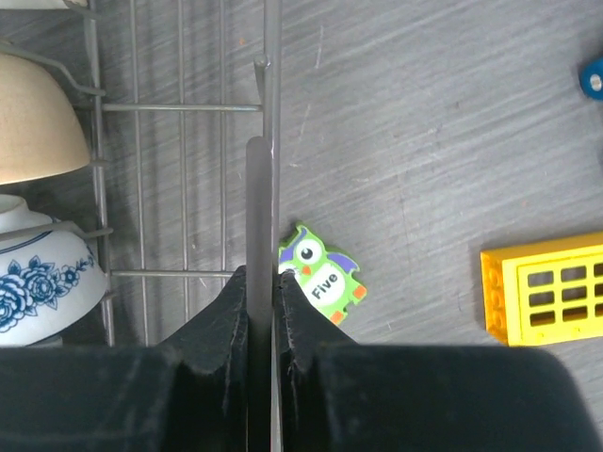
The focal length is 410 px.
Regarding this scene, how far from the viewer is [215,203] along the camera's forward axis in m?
0.295

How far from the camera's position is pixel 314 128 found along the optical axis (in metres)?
0.291

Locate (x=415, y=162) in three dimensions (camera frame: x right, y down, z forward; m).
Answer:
(0.082, -0.046, 0.299)

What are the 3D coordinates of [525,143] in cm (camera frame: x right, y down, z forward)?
(15.9, -5.9, 30.2)

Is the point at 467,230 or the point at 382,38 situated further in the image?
the point at 467,230

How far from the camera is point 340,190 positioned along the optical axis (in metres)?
0.299

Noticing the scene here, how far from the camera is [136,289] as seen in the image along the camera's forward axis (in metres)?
0.301

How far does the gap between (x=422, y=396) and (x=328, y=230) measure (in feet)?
0.890

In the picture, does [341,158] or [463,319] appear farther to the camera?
[463,319]

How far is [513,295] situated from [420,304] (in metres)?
0.063

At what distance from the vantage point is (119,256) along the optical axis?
0.297 meters

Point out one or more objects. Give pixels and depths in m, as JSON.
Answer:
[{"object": "dish rack", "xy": [272, 94], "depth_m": 0.282}]

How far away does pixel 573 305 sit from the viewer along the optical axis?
286 millimetres

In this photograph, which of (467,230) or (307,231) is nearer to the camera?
(307,231)

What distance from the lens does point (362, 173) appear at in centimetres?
29.8

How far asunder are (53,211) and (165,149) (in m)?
0.097

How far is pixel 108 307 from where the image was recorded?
0.301 meters

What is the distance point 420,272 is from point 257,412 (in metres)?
0.234
